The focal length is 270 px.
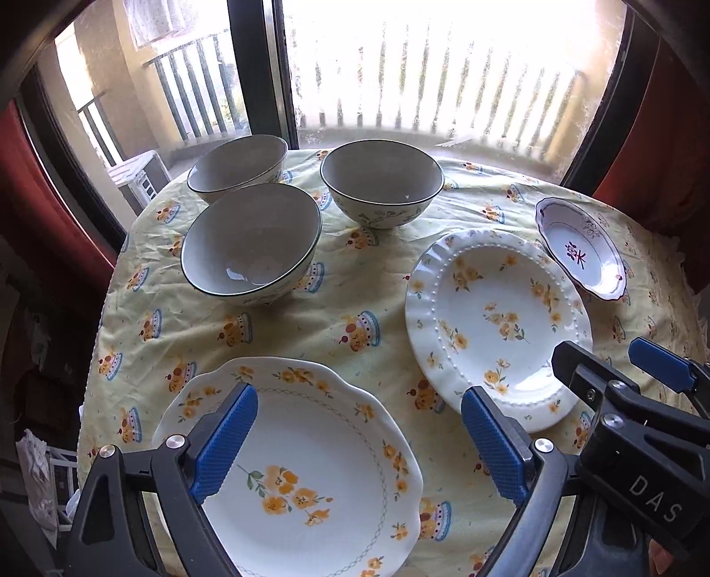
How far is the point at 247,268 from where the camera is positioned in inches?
9.53

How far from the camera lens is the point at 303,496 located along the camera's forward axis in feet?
0.572

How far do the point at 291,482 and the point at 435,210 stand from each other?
13.15 inches

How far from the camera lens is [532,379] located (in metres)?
0.211

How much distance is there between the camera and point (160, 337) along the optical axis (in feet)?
0.772

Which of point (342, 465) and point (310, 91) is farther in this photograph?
point (310, 91)

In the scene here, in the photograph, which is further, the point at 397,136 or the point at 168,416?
the point at 397,136

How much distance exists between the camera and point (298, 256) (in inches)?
9.50

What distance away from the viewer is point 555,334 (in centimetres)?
22.9

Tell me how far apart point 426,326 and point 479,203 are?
0.231m

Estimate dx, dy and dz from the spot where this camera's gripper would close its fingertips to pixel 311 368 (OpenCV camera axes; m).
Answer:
(-0.033, 0.007, 0.063)

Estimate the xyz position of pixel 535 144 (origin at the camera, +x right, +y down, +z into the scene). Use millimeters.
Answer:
(448, -418, 485)

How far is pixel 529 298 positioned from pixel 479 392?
21.1 cm

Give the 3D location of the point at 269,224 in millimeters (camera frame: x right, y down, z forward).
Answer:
(-85, -82, 245)

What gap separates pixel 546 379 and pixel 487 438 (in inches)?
7.10

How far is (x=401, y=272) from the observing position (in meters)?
0.274

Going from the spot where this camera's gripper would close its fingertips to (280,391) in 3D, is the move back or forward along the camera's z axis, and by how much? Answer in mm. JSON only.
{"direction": "forward", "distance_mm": 71}

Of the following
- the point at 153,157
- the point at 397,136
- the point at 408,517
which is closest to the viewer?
the point at 408,517

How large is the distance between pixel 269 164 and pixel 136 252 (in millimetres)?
224

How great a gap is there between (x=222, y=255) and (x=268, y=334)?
89 mm

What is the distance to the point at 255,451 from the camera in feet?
0.628

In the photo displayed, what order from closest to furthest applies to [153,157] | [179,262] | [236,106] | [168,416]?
[168,416] < [179,262] < [153,157] < [236,106]

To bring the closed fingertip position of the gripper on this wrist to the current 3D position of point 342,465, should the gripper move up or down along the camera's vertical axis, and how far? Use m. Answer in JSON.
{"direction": "down", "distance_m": 0.084}

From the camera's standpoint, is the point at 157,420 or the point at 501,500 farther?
the point at 157,420

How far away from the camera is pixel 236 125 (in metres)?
1.686

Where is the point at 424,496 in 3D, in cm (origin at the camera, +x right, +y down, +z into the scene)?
(5.3, 15.1, 17.9)

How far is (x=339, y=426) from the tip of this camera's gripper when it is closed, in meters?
0.085
